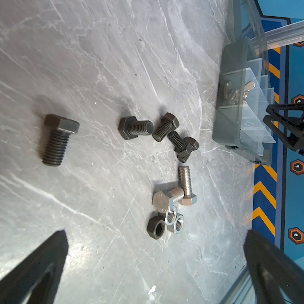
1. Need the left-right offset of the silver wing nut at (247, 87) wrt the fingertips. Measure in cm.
17.6 centimeters to the right
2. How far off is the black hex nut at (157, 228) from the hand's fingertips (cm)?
14.4 centimeters
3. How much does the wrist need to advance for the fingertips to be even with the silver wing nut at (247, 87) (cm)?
28.7 centimeters
